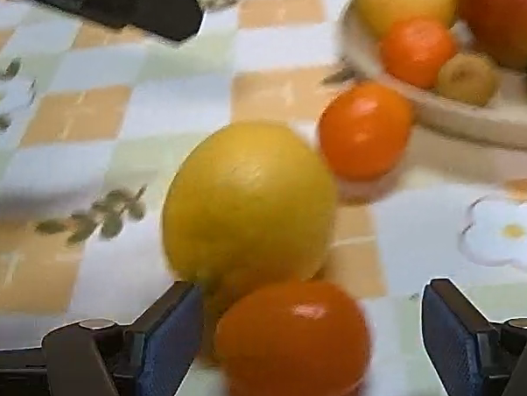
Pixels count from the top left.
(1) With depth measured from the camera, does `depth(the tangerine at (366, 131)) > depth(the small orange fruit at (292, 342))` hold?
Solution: yes
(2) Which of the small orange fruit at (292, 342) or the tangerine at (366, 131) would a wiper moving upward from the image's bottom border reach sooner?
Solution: the small orange fruit
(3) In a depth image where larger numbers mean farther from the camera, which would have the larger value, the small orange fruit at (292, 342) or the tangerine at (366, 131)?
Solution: the tangerine
